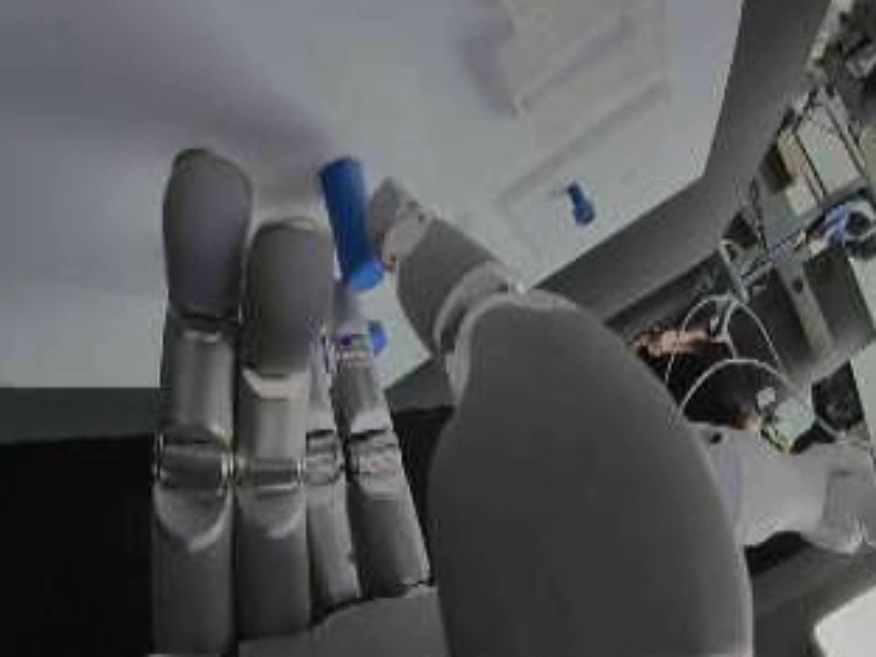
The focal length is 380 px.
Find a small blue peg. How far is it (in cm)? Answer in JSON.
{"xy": [349, 220], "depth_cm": 12.3}
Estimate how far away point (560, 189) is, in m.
0.219
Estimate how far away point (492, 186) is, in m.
0.196
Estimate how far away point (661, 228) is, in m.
0.369
